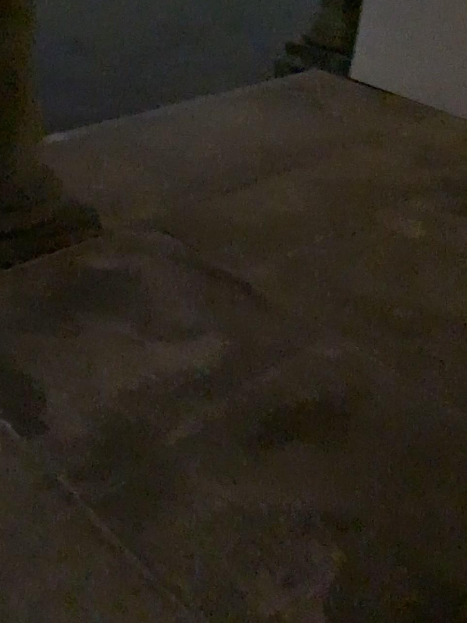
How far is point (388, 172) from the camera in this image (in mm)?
3542

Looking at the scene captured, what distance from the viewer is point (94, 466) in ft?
6.23

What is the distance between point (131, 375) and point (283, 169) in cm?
162

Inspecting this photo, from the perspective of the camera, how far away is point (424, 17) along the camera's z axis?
4.13 m

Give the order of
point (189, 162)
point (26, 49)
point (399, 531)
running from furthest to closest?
point (189, 162) → point (26, 49) → point (399, 531)

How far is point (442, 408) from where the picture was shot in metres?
2.20

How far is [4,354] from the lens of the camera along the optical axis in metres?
2.23

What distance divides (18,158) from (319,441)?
4.53 ft

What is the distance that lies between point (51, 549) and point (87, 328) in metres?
0.83

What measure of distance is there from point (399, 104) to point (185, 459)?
3.05 m

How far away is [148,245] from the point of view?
281 centimetres

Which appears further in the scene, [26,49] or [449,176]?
[449,176]

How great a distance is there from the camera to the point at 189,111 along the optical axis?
4.03m

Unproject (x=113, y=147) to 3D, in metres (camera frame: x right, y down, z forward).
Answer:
(-0.57, -0.77, 3.57)

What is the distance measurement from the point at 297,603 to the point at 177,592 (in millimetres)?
250

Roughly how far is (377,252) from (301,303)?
496 mm

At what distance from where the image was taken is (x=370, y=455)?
6.63 ft

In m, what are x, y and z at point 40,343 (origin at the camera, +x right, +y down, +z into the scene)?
(-0.58, 0.09, 2.29)

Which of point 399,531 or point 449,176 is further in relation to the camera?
point 449,176

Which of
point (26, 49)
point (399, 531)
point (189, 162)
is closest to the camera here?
point (399, 531)

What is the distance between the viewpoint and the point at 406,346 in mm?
2419

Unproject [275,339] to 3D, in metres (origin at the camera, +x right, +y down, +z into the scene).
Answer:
(0.13, 0.09, 2.41)
